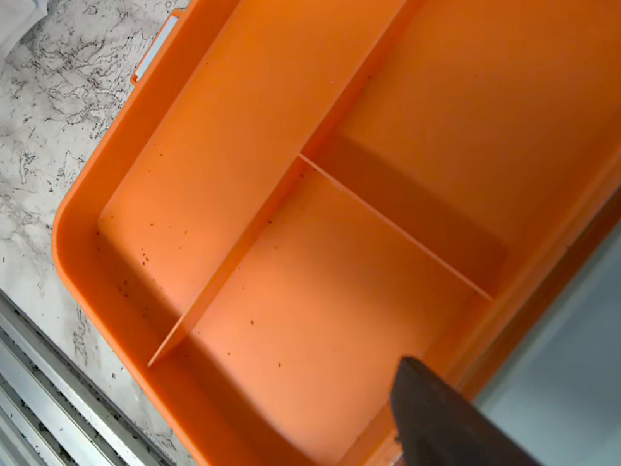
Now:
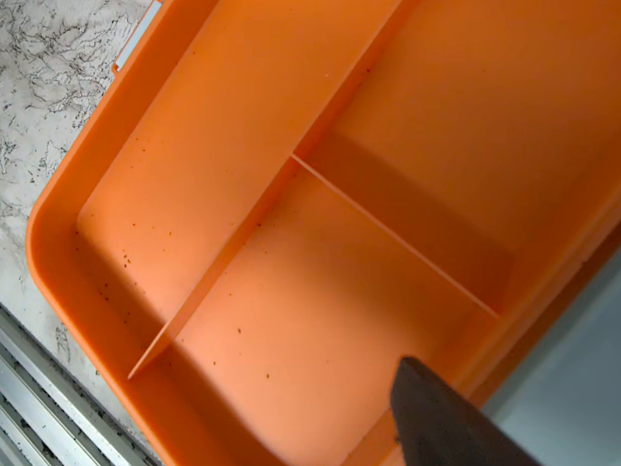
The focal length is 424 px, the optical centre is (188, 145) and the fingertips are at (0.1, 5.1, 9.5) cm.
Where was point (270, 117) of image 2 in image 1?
[278, 121]
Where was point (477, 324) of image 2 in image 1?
[474, 309]
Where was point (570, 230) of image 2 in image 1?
[558, 218]
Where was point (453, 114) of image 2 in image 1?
[449, 115]
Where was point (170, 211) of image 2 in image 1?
[185, 211]
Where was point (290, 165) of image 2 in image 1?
[298, 165]
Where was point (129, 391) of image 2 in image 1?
[149, 378]
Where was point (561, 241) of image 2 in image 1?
[549, 229]
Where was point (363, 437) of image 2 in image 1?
[370, 421]
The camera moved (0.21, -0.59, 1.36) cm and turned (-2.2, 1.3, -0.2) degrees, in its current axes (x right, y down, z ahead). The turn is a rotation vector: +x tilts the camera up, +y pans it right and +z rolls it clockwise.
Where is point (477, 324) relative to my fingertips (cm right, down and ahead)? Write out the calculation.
In image 1: (474, 309)
Lens distortion: small
Corrected for the turn = (474, 309) rotated by (2.2, -1.3, 0.2) degrees = (456, 289)
Shift in y = 289 - 324 = -35 px
Pixels from centre = 289 - 145 = 144 px
Depth = (focal length * move down - pixels from centre * move ahead) / shift = (424 * (-0.59) - 144 * 1.36) / (-35) = (-250.16 - 195.84) / (-35) = -446 / (-35) = 12.7 cm
Right of the camera ≈ 8.7 cm
Down from the camera ≈ 5.0 cm
Offset = (right, down, depth) - fingertips = (8.7, 5.0, 12.7) - (0.1, 5.1, 9.5) = (8.6, -0.1, 3.2) cm
Between the fingers? no
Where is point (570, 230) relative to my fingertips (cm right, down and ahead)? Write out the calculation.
In image 1: (558, 218)
Lens distortion: small
Corrected for the turn = (558, 218) rotated by (2.2, -1.3, 0.2) degrees = (539, 201)
Shift in x = 539 - 570 = -31 px
Pixels from centre = 539 - 188 = 351 px
Depth = (focal length * move right - pixels from centre * move ahead) / shift = (424 * 0.21 - 351 * 1.36) / (-31) = (89.04 - 477.36) / (-31) = -388.32 / (-31) = 12.5 cm
Right of the camera ≈ 11.3 cm
Down from the camera ≈ 2.3 cm
Offset = (right, down, depth) - fingertips = (11.3, 2.3, 12.5) - (0.1, 5.1, 9.5) = (11.2, -2.8, 3.0) cm
Between the fingers? no
